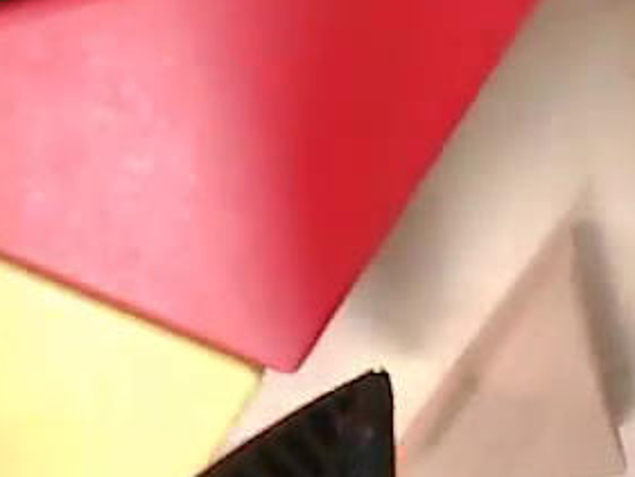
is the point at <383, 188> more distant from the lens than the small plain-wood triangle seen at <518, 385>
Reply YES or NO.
NO.
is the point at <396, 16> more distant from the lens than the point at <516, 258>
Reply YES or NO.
NO.
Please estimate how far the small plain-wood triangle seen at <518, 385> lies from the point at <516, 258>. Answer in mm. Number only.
20
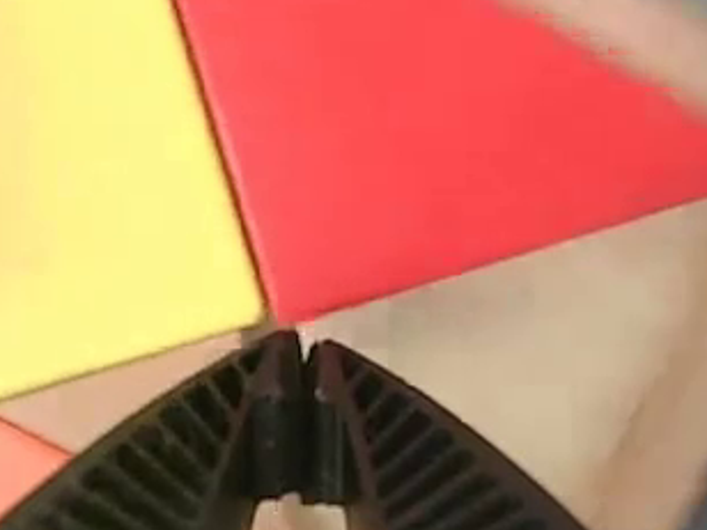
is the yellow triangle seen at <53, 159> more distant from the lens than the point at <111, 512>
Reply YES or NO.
YES.
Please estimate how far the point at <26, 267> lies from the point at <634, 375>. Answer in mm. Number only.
82
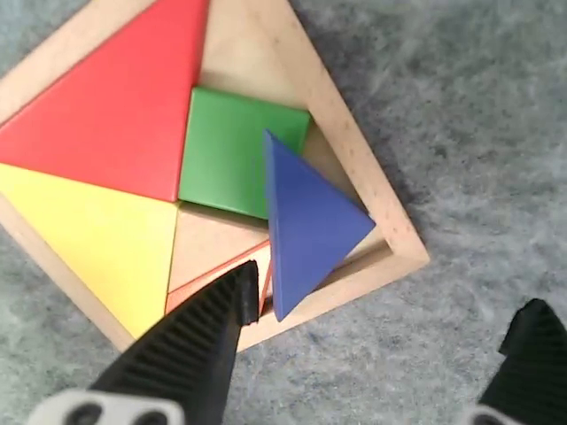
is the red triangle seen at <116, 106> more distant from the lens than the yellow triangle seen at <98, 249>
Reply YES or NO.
NO.
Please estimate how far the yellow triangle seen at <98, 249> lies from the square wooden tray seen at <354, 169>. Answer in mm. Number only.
99
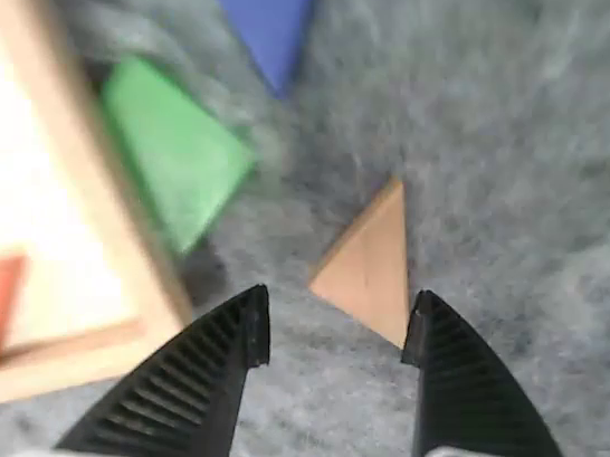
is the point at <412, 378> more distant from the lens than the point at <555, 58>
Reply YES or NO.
YES.
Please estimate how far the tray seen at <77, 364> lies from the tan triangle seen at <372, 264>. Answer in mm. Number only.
83
